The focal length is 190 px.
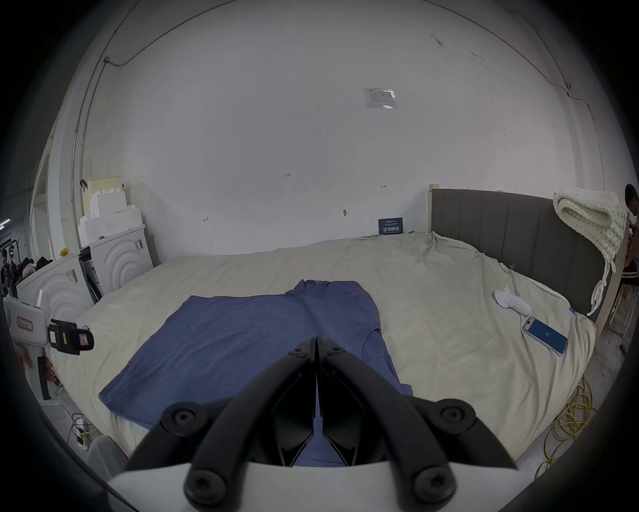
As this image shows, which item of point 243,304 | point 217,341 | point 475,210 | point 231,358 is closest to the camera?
point 231,358

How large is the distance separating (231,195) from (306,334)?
43.21 inches

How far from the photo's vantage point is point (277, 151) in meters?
1.062

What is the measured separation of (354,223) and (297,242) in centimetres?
39.8

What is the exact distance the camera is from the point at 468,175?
1075mm

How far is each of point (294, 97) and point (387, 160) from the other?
0.748 metres

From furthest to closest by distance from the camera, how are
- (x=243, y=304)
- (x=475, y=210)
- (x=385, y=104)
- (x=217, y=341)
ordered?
(x=385, y=104) → (x=475, y=210) → (x=243, y=304) → (x=217, y=341)

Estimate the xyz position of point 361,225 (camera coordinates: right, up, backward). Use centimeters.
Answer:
(27.2, 20.4, -121.5)

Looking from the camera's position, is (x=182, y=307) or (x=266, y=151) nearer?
(x=182, y=307)

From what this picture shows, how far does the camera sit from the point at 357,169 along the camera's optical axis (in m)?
1.103

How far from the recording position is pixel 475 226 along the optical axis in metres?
0.664

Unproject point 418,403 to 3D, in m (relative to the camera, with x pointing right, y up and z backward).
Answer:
(0.038, -0.056, -0.052)

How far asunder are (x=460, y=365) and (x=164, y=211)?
1856 mm

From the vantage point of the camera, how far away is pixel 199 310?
0.523 meters

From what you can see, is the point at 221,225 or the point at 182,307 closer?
the point at 182,307

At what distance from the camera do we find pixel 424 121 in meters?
0.972

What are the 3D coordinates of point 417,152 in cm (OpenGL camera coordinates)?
(66.6, 70.4, -105.2)

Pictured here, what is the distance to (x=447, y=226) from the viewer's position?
90.4 centimetres

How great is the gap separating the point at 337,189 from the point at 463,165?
3.343ft

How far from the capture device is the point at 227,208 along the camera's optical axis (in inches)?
46.14

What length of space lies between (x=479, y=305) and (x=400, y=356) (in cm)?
29.2

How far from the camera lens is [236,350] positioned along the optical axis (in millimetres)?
370

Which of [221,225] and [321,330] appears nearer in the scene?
[321,330]
